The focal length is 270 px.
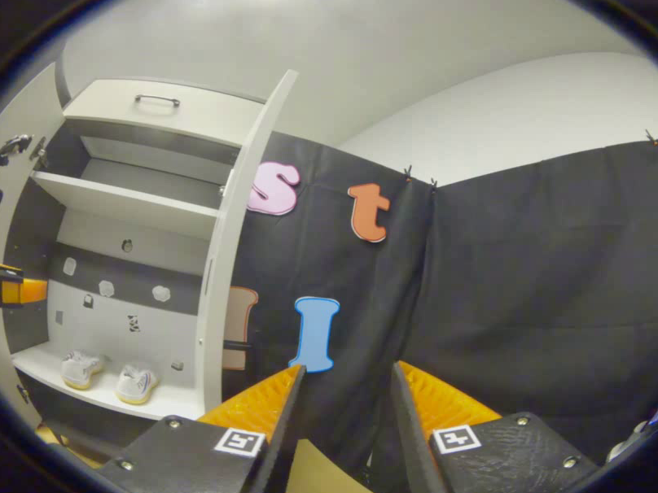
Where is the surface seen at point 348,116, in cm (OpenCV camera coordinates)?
(17.2, -145.7, 228.7)

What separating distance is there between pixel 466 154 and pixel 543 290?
41.07 inches

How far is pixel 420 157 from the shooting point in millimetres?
1611

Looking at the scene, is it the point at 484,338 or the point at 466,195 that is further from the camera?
the point at 466,195

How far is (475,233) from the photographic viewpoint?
0.92m

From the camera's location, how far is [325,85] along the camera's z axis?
6.101 feet

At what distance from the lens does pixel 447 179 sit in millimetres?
1344

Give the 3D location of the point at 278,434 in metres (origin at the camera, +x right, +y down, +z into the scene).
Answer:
(-0.022, 0.081, 0.075)

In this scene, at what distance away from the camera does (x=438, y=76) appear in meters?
1.53

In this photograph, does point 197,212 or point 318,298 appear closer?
point 197,212

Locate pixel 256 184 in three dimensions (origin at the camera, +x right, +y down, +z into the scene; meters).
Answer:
(-0.262, -0.252, 0.885)

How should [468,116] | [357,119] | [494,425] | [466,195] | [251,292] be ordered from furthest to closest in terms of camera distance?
[357,119], [468,116], [466,195], [251,292], [494,425]

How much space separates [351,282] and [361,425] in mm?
777

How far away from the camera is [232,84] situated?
5.576ft

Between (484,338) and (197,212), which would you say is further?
(484,338)

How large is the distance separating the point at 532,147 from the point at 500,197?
0.48 meters

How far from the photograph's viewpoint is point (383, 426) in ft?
3.03

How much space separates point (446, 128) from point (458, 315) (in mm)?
1422

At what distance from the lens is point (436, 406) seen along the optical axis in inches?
3.48

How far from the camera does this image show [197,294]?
0.63 m

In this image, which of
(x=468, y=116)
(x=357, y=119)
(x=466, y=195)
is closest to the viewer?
(x=466, y=195)

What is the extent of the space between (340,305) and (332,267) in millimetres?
161

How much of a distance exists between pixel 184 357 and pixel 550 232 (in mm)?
1207
